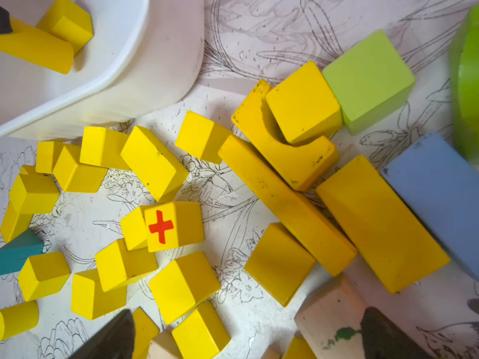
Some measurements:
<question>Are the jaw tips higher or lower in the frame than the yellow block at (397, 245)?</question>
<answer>lower</answer>
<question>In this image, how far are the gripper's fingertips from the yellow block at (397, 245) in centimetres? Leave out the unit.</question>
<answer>7.9</answer>
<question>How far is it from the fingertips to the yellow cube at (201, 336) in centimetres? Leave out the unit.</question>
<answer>8.2</answer>
